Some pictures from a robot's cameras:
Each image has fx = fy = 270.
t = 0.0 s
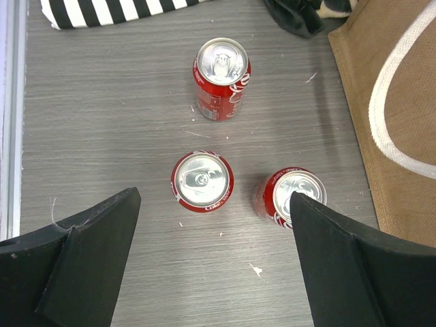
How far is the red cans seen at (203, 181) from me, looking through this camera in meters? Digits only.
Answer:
0.261
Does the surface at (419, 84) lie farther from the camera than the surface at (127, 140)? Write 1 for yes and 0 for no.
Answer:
0
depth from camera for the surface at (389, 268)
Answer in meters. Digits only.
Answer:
0.065
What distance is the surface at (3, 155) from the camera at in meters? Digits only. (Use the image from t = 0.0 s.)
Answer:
0.372
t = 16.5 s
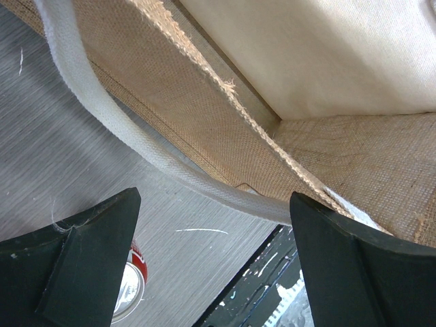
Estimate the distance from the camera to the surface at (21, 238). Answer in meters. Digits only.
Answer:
0.077
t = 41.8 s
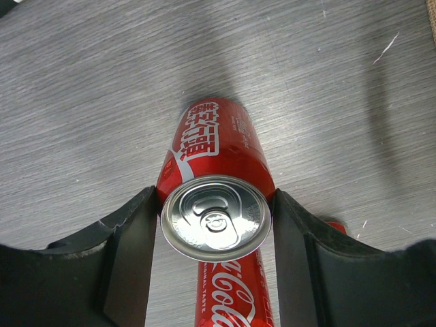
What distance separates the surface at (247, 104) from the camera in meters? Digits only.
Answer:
0.217
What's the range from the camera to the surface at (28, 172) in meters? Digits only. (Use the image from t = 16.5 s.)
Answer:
0.264
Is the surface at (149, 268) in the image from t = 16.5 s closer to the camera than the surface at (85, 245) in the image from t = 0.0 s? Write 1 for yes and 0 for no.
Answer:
0
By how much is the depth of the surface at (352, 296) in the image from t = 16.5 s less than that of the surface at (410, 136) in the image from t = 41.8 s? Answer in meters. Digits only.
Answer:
0.150
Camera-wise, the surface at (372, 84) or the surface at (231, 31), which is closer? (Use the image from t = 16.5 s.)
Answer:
surface at (372, 84)
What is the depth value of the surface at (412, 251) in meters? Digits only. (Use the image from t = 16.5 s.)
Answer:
0.067
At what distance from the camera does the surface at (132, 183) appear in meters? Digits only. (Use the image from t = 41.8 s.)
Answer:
0.253
